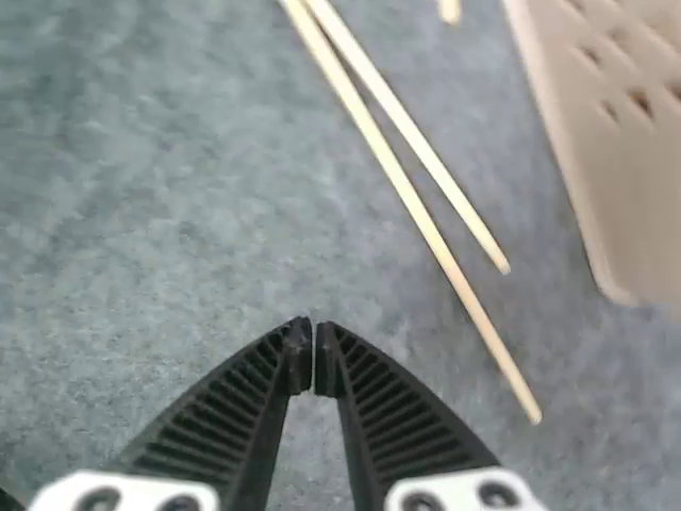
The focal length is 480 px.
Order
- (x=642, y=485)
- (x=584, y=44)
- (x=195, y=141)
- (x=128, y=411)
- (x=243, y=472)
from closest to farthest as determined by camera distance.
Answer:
(x=243, y=472) < (x=584, y=44) < (x=195, y=141) < (x=128, y=411) < (x=642, y=485)

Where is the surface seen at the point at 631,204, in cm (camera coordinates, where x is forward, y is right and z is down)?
(15.7, 9.1, -1.7)

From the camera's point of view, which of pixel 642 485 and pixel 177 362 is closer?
pixel 177 362

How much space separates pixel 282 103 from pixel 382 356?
10.2 cm

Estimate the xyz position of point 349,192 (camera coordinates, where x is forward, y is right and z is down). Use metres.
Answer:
(0.180, -0.001, -0.024)

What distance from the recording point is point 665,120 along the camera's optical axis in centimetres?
12.5

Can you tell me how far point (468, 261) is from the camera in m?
0.19

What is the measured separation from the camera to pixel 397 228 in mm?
185

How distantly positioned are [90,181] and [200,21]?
6.7 cm

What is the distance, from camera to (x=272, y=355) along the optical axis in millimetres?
115

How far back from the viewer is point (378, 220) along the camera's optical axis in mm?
183

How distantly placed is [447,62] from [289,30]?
0.187 ft

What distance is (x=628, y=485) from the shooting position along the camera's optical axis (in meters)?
0.22

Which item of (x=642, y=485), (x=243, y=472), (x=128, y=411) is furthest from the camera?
(x=642, y=485)

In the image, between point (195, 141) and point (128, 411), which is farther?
point (128, 411)

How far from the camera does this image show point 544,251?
0.19m

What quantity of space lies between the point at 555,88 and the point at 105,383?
20.0cm

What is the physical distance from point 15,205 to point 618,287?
229mm

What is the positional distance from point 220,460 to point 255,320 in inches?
4.15

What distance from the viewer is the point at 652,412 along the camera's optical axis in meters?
0.21

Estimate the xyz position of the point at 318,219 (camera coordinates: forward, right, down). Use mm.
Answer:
(180, -12, -14)

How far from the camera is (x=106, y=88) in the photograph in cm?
16.4

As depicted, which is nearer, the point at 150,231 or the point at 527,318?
the point at 150,231
